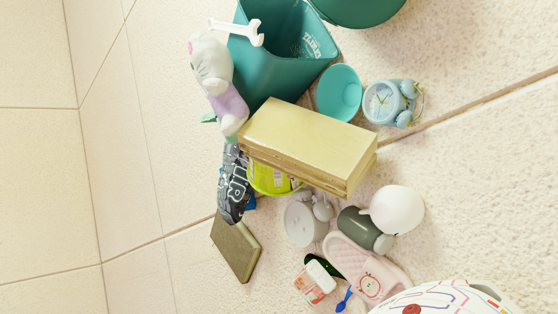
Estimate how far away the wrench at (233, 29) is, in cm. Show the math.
Opposite edges: (207, 23), (260, 24)
Real size parallel to the image plane ≈ 10.9 cm
Apparent size = √((260 − 207)² + (24 − 23)²) = 53 px
Focal length ≈ 400 px
Distance = focal length × real size ÷ apparent size = 400 × 10.9 ÷ 53 = 82.3 cm
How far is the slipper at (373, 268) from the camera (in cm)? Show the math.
Opposite edges: (327, 234), (401, 291)
Real size parallel to the image plane ≈ 18.5 cm
Apparent size = √((401 − 327)² + (291 − 234)²) = 93 px
Distance = focal length × real size ÷ apparent size = 400 × 18.5 ÷ 93 = 79.6 cm
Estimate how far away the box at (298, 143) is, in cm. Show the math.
Opposite edges: (250, 118), (369, 171)
Real size parallel to the image plane ≈ 25.8 cm
Apparent size = √((369 − 250)² + (171 − 118)²) = 130 px
Distance = focal length × real size ÷ apparent size = 400 × 25.8 ÷ 130 = 79.4 cm
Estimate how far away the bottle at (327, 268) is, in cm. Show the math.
Opposite edges: (303, 260), (346, 279)
Real size parallel to the image plane ≈ 10.2 cm
Apparent size = √((346 − 303)² + (279 − 260)²) = 47 px
Distance = focal length × real size ÷ apparent size = 400 × 10.2 ÷ 47 = 86.8 cm
